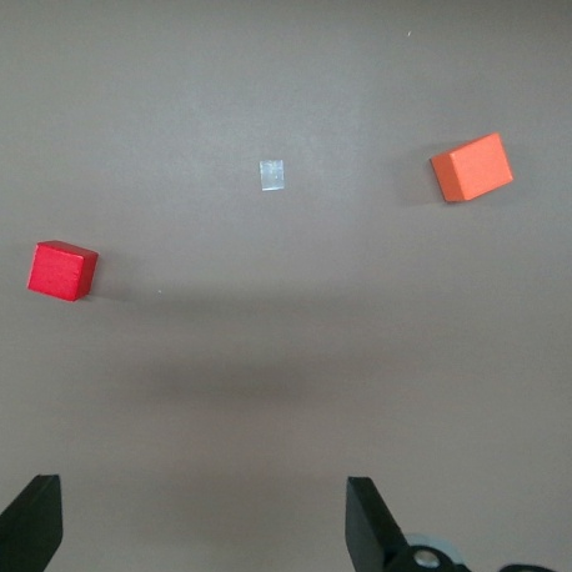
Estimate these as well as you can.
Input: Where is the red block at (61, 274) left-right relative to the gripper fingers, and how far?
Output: left 16.7 cm
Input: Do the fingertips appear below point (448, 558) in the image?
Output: no
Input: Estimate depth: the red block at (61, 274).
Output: 49.1 cm
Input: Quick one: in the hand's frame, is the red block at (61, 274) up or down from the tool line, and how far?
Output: up 6.5 cm
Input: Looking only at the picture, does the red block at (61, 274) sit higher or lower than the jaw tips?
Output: higher
